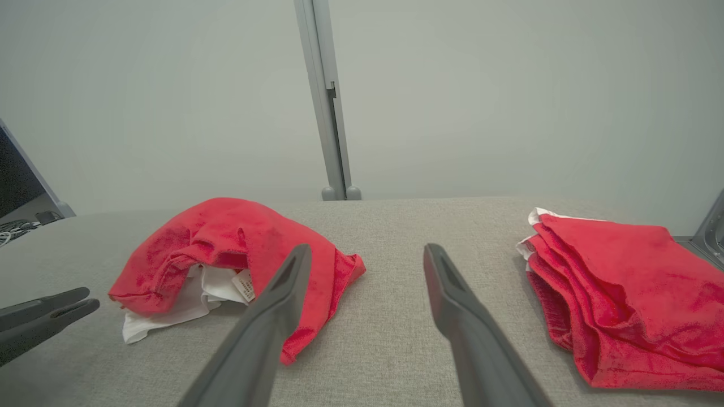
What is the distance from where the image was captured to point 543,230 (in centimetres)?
26.5

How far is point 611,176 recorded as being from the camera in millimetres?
661

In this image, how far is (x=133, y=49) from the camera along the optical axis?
2.088ft

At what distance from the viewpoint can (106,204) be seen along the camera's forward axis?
92.5 cm

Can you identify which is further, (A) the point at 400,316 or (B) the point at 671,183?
(B) the point at 671,183

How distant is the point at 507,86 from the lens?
1.923 feet

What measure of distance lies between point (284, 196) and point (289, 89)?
29.6 centimetres

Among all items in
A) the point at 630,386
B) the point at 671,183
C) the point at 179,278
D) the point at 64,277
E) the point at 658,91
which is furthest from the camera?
the point at 671,183

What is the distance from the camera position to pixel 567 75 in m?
0.56

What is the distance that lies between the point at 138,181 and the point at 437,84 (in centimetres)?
91.1

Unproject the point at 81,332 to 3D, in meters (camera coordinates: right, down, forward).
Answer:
(-0.273, 0.103, 0.263)

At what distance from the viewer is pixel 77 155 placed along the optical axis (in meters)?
0.82

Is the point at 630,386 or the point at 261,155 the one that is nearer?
the point at 630,386

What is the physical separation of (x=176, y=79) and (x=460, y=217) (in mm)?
739

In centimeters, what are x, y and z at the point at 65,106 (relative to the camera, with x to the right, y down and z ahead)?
(-81.8, -33.5, 73.5)

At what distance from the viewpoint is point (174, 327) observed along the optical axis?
0.839 feet

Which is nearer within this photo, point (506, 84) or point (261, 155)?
point (506, 84)

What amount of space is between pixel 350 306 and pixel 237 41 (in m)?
0.65

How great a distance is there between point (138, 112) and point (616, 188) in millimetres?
1254

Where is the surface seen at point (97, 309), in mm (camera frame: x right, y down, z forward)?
(-256, 81, 264)

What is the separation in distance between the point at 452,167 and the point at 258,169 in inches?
20.70

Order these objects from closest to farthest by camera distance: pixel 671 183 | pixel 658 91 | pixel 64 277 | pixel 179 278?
pixel 179 278 < pixel 64 277 < pixel 658 91 < pixel 671 183

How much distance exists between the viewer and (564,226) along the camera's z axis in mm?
265
